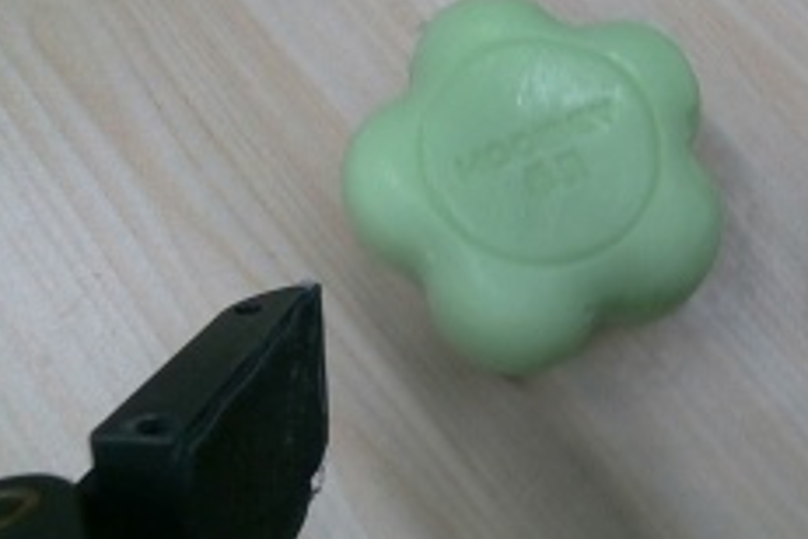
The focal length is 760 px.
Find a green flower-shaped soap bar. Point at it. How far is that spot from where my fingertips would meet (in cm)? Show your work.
Where the fingertips would meet: pixel (583, 331), depth ≈ 11.2 cm
Green flower-shaped soap bar: pixel (533, 194), depth ≈ 12.0 cm
Ahead = object depth − fingertip depth = 12.0 − 11.2 = 0.8 cm
Right of the fingertips ≈ -0.7 cm
Down from the fingertips ≈ -2.1 cm
Total distance = √(ahead² + right² + down²) = √(0.8² + (-0.7)² + (-2.1)²) = 2.4 cm
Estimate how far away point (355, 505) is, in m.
0.144
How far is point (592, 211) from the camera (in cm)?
12.0
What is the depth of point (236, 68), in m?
0.160
